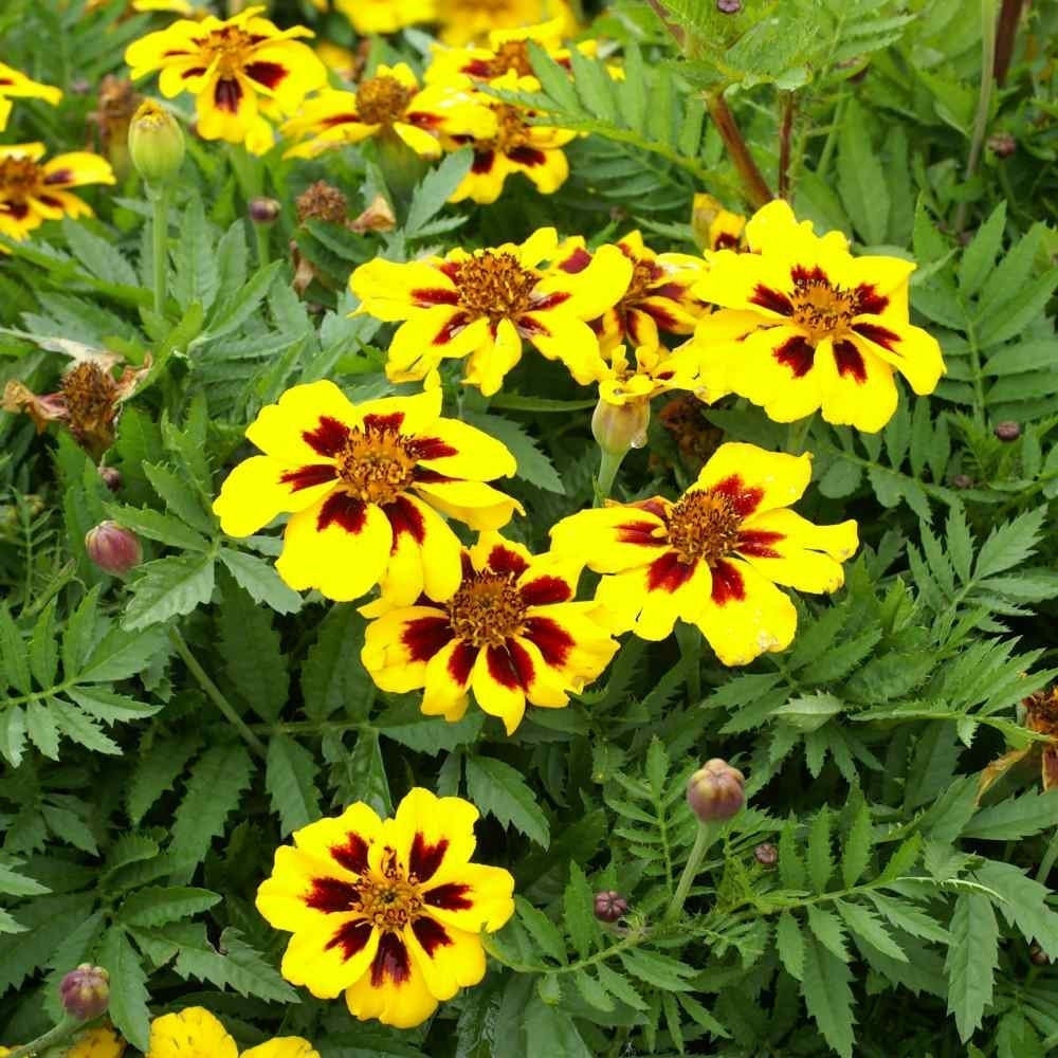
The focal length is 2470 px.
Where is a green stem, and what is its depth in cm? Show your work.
Location: (215, 693)
Edges: (169, 630), (263, 756)
Apparent span = sqrt((263 - 169)**2 + (756 - 630)**2) = 157 px
Real span ~ 2.5 cm
Distance = focal length * real span / apparent span = 2470 * 2.5 / 157 = 39.3 cm
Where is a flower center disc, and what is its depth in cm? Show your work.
Location: (494, 286)
Edges: (455, 276), (531, 294)
Apparent span = sqrt((531 - 455)**2 + (294 - 276)**2) = 78 px
Real span ~ 1.3 cm
Distance = focal length * real span / apparent span = 2470 * 1.3 / 78 = 41.2 cm
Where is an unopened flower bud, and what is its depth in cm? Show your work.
Location: (156, 144)
Edges: (149, 99), (162, 186)
Apparent span = sqrt((162 - 149)**2 + (186 - 99)**2) = 88 px
Real span ~ 1.5 cm
Distance = focal length * real span / apparent span = 2470 * 1.5 / 88 = 42.1 cm
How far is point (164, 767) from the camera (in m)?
0.388
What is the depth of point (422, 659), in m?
0.369
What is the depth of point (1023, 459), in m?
0.416
